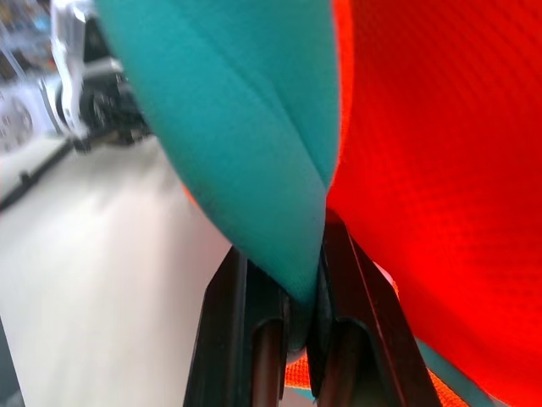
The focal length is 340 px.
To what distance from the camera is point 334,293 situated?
5.8 centimetres

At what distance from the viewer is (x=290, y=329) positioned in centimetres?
6.4

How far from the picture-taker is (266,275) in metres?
0.060

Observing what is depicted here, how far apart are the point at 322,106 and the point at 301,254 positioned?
0.027 m

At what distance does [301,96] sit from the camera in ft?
0.190

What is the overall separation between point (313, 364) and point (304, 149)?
0.042 m

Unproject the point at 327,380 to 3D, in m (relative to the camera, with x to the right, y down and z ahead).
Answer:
(0.011, 0.032, 0.061)

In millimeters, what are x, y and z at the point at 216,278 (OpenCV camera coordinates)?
(-9, 14, 62)

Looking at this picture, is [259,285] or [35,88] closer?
[259,285]

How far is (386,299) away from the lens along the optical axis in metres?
0.061

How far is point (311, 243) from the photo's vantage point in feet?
0.204

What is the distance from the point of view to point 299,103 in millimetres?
58

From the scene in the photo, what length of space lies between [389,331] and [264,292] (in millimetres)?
23

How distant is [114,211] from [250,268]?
1.008ft

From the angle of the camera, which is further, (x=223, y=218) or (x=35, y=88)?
(x=35, y=88)

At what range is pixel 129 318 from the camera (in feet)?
0.793

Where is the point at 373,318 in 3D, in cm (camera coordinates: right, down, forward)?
(1.9, 2.0, 5.8)

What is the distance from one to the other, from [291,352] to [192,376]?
23 millimetres

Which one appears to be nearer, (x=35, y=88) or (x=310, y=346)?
(x=310, y=346)

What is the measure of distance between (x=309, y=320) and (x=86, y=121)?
27.8 centimetres

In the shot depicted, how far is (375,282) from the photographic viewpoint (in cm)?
6.3
